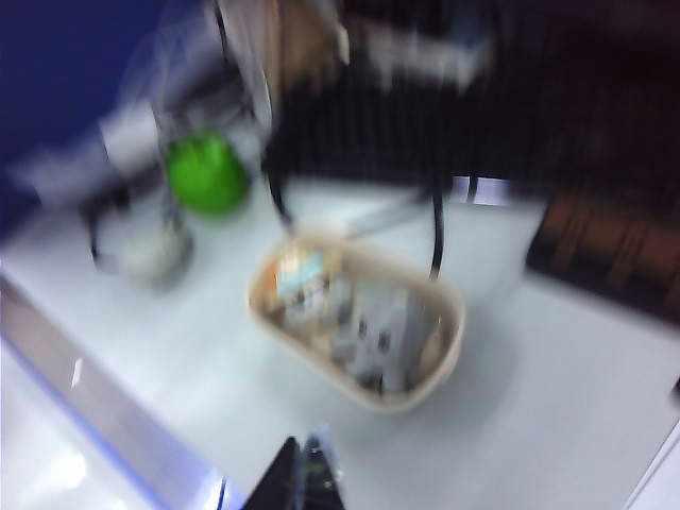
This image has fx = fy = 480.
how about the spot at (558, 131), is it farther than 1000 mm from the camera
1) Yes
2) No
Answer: 2
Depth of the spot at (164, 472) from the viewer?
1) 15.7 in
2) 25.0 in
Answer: 1
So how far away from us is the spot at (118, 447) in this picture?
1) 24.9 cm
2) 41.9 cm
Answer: 2
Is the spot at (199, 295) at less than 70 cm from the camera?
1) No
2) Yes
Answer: 2
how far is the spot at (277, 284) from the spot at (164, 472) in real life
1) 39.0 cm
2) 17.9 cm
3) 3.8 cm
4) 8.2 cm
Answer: 2
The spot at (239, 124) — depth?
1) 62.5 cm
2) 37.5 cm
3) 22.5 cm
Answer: 1
